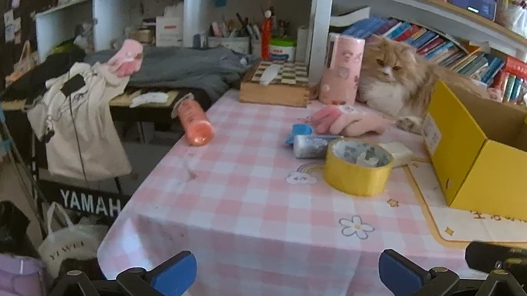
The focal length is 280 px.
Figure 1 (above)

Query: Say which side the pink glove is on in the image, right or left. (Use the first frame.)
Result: right
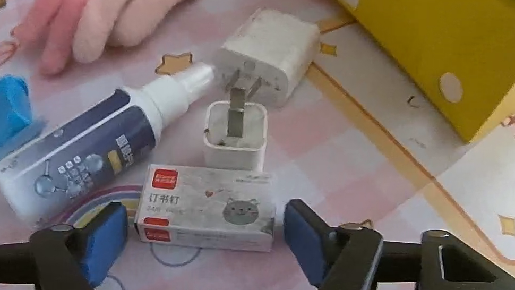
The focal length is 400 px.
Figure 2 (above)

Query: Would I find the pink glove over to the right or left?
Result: left
